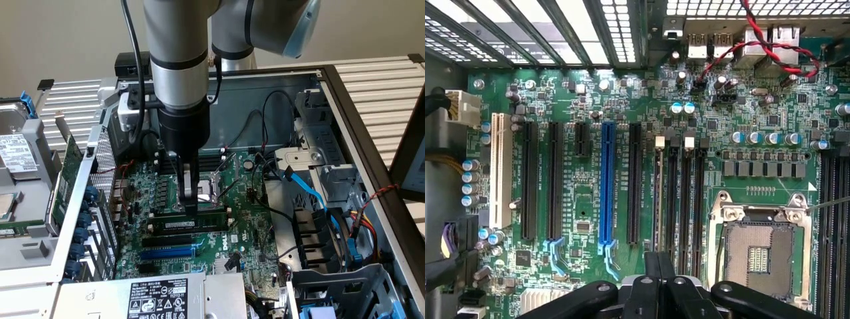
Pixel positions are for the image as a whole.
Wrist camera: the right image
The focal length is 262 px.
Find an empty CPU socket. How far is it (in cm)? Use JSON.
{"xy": [761, 248], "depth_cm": 19.6}
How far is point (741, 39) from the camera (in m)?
0.181
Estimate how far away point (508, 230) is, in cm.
20.7
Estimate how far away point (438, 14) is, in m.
0.132
